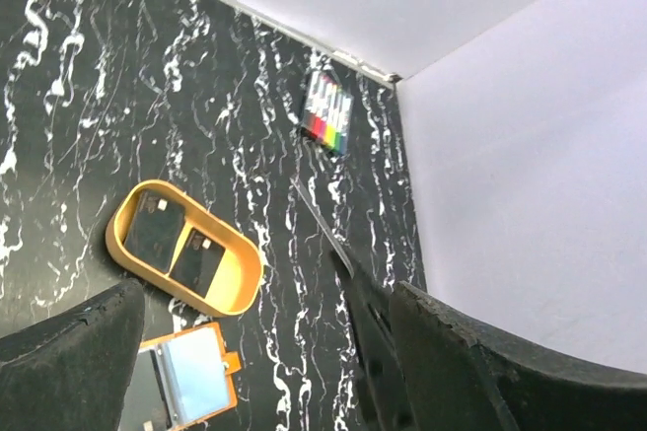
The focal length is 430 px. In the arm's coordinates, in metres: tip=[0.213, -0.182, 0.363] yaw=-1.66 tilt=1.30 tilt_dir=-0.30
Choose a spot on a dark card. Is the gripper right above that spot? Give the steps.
Dark card: pixel (143, 404)
Going straight down, the gripper lands at: (44, 356)
Gap right in the image ≈ 0.099 m
Gap up in the image ≈ -0.043 m
Image right, in the arm's axes = (cos(yaw), sin(yaw)) = (cos(-1.66), sin(-1.66)) = (-0.089, -0.996)
Image up, in the arm's axes = (-sin(yaw), cos(yaw)) = (0.996, -0.089)
Move = gap right × image right + gap up × image up = 0.099 × (-0.089, -0.996) + (-0.043) × (0.996, -0.089) = (-0.052, -0.095) m
Target = tip + move = (0.213, -0.182) + (-0.052, -0.095) = (0.161, -0.277) m
Length of the move = √((-0.052)² + (-0.095)²) = 0.108 m
Lined up (within 0.02 m)? 0.108 ≥ 0.02, so no
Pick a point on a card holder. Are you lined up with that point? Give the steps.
Card holder: pixel (197, 363)
Going straight down, the gripper lands at: (44, 356)
Gap right in the image ≈ 0.159 m
Gap up in the image ≈ 0.001 m
Image right, in the arm's axes = (cos(yaw), sin(yaw)) = (cos(-1.66), sin(-1.66)) = (-0.089, -0.996)
Image up, in the arm's axes = (-sin(yaw), cos(yaw)) = (0.996, -0.089)
Move = gap right × image right + gap up × image up = 0.159 × (-0.089, -0.996) + 0.001 × (0.996, -0.089) = (-0.013, -0.158) m
Target = tip + move = (0.213, -0.182) + (-0.013, -0.158) = (0.200, -0.340) m
Length of the move = √((-0.013)² + (-0.158)²) = 0.159 m
Lined up (within 0.02 m)? 0.159 ≥ 0.02, so no
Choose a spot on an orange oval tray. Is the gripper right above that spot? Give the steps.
Orange oval tray: pixel (247, 281)
Going straight down, the gripper lands at: (44, 356)
Gap right in the image ≈ 0.217 m
Gap up in the image ≈ 0.106 m
Image right, in the arm's axes = (cos(yaw), sin(yaw)) = (cos(-1.66), sin(-1.66)) = (-0.089, -0.996)
Image up, in the arm's axes = (-sin(yaw), cos(yaw)) = (0.996, -0.089)
Move = gap right × image right + gap up × image up = 0.217 × (-0.089, -0.996) + 0.106 × (0.996, -0.089) = (0.086, -0.226) m
Target = tip + move = (0.213, -0.182) + (0.086, -0.226) = (0.299, -0.408) m
Length of the move = √(0.086² + (-0.226)²) = 0.242 m
Lined up (within 0.02 m)? 0.242 ≥ 0.02, so no
